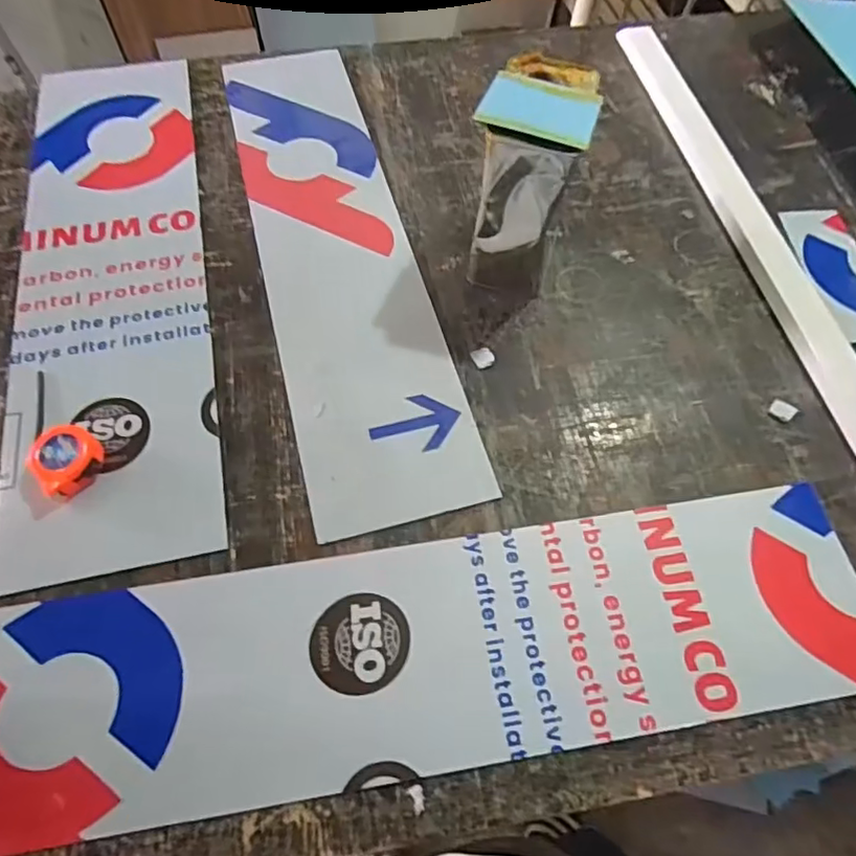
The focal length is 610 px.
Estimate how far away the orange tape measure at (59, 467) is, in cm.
68.3
